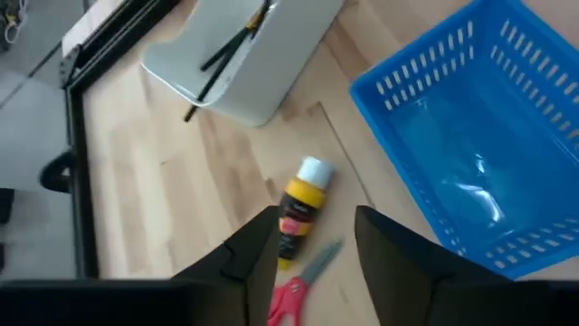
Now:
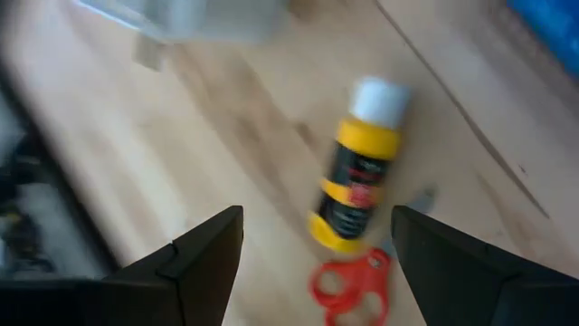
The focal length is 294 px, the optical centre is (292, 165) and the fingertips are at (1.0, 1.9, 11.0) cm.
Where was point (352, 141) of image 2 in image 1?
[294, 192]
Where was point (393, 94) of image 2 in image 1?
[322, 168]
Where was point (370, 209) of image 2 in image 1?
[300, 238]
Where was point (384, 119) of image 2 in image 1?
[315, 181]
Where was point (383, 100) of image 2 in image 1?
[316, 170]
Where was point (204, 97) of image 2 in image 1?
[213, 151]
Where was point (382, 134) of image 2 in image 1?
[312, 190]
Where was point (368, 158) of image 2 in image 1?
[302, 203]
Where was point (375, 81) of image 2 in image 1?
[314, 159]
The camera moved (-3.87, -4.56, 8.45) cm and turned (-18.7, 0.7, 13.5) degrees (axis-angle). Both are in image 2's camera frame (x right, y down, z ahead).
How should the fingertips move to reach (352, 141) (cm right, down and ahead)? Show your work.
In image 1: (294, 192)
Lens distortion: small
With the camera's turn undone = (294, 192) rotated by (18.7, -0.7, -13.5) degrees = (285, 95)
Parallax in x = 285 - 352 = -67 px
Pixels from centre = 285 - 292 = -7 px
Depth = (focal length * move right - pixels from centre * move ahead) / parallax = (294 * (-3.87) - (-7) * 8.45) / (-67) = (-1137.78 - (-59.15)) / (-67) = -1078.63 / (-67) = 16.1 cm
Right of the camera = (x - centre x) * depth / focal length = (352 - 292) * 16.1 / 294 = 3.3 cm
Down from the camera = (y - centre y) * depth / focal length = (141 - 165) * 16.1 / 294 = -1.3 cm
Offset = (right, down, depth) - fingertips = (3.3, -1.3, 16.1) - (1.0, 1.9, 11.0) = (2.3, -3.2, 5.1) cm
Between the fingers? no
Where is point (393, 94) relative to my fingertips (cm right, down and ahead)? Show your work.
In image 1: (322, 168)
Lens distortion: small
With the camera's turn undone = (322, 168) rotated by (18.7, -0.7, -13.5) degrees = (308, 63)
Parallax in x = 308 - 393 = -85 px
Pixels from centre = 308 - 292 = 16 px
Depth = (focal length * move right - pixels from centre * move ahead) / parallax = (294 * (-3.87) - 16 * 8.45) / (-85) = (-1137.78 - 135.2) / (-85) = -1272.98 / (-85) = 15.0 cm
Right of the camera = (x - centre x) * depth / focal length = (393 - 292) * 15.0 / 294 = 5.2 cm
Down from the camera = (y - centre y) * depth / focal length = (94 - 165) * 15.0 / 294 = -3.6 cm
Offset = (right, down, depth) - fingertips = (5.2, -3.6, 15.0) - (1.0, 1.9, 11.0) = (4.2, -5.5, 4.0) cm
Between the fingers? no
